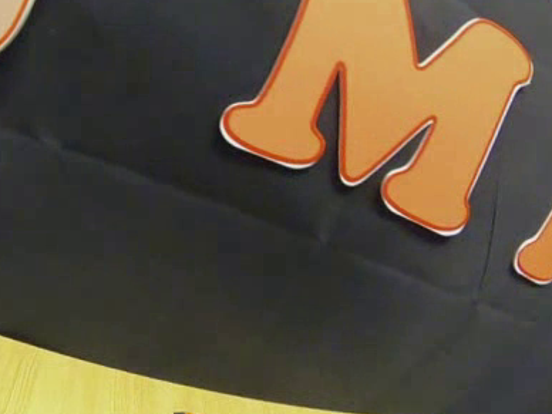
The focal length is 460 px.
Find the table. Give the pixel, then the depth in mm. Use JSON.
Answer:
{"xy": [59, 411], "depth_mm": 486}

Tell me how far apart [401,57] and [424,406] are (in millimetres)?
769

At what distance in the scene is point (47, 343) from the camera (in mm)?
600

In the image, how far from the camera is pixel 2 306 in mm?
558

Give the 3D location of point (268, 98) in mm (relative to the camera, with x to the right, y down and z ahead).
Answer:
(-2, -138, 518)

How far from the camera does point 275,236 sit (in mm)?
604

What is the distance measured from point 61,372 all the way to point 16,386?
84 mm

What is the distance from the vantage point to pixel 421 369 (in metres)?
0.81

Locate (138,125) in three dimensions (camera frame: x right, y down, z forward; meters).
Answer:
(-0.152, -0.106, 0.498)

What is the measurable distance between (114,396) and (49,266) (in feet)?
0.78

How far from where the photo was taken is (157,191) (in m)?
0.54

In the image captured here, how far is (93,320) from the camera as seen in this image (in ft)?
1.97

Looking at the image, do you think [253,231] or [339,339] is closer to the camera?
[253,231]

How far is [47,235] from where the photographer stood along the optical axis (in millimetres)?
529

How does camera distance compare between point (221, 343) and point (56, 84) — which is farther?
point (221, 343)

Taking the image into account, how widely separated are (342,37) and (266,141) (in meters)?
0.17

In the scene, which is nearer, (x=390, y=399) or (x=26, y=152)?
(x=26, y=152)

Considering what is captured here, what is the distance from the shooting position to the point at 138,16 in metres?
0.45
